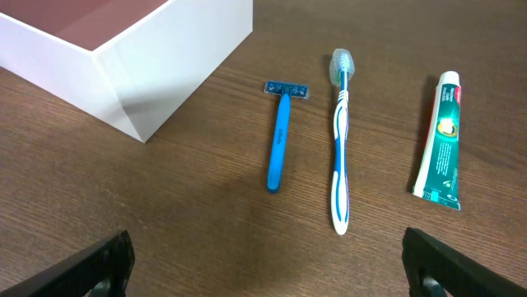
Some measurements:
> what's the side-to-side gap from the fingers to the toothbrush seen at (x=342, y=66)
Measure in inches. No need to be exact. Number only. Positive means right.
3
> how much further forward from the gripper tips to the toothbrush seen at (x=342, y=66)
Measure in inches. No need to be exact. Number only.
8
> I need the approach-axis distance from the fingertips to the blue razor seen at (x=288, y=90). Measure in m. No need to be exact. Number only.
0.19
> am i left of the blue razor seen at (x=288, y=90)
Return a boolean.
true
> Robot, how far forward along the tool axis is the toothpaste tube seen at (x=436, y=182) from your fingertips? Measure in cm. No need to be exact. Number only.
11
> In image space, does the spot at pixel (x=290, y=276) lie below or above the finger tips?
below
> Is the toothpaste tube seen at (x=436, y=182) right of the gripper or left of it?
right
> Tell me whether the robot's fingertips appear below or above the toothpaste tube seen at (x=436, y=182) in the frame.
below
